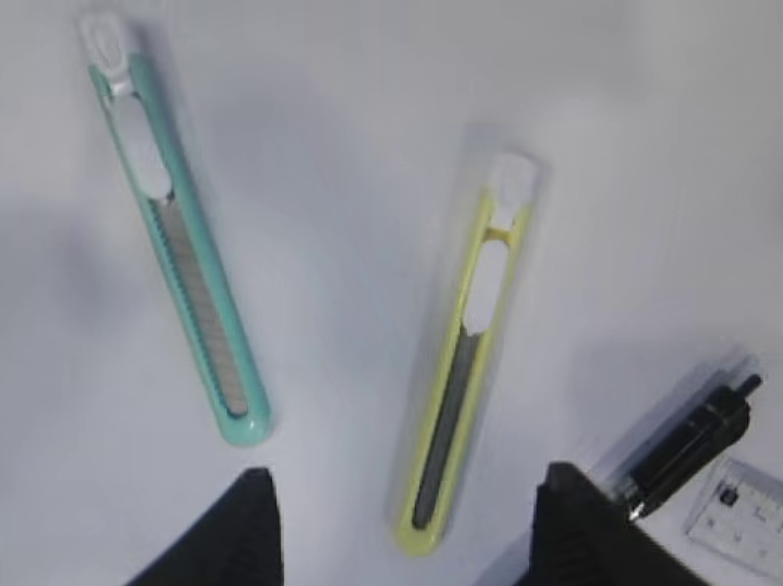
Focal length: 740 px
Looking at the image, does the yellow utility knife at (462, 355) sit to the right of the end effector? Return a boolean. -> true
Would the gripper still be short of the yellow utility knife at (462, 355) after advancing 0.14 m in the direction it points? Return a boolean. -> false
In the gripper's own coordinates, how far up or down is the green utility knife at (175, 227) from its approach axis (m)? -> up 0.011 m
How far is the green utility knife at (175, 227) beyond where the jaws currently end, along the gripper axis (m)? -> 0.112 m
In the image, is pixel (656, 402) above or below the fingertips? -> above
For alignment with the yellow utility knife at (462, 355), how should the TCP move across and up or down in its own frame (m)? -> right 0.020 m / down 0.027 m
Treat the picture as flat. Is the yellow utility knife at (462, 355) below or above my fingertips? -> above
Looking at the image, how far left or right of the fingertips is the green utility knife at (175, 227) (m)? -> left 0.065 m
